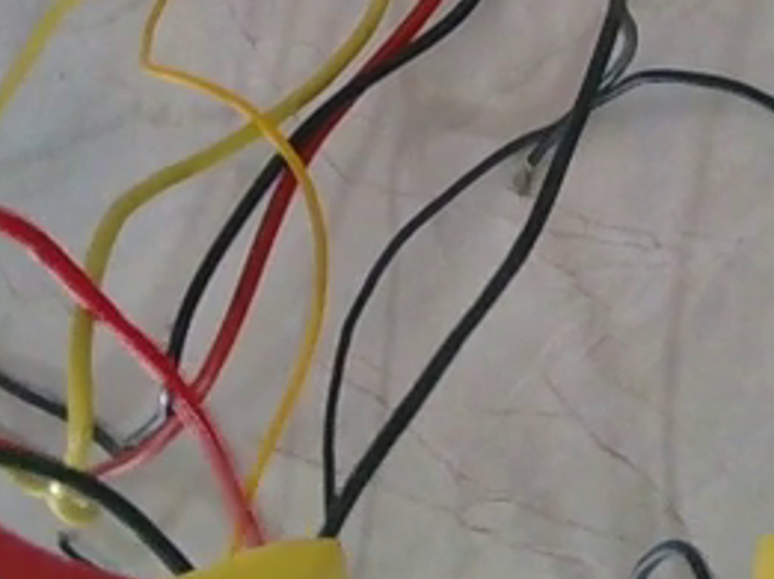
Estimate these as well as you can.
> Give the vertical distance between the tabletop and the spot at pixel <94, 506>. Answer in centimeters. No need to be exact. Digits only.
0
